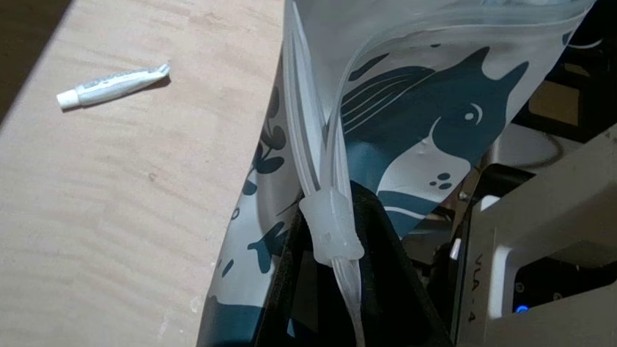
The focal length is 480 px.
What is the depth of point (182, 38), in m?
0.34
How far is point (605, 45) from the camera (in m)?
0.52
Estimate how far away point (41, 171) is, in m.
0.29
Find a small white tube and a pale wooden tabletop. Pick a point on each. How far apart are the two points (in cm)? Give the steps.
Small white tube: at (113, 86), depth ≈ 30.3 cm
Pale wooden tabletop: at (69, 232), depth ≈ 27.9 cm
Difference in the image plane ≈ 9.3 cm
Depth difference = 30.3 − 27.9 = 2.4 cm
Total distance = √(difference in the image plane² + depth difference²) = √(9.3² + 2.4²) = 9.6 cm
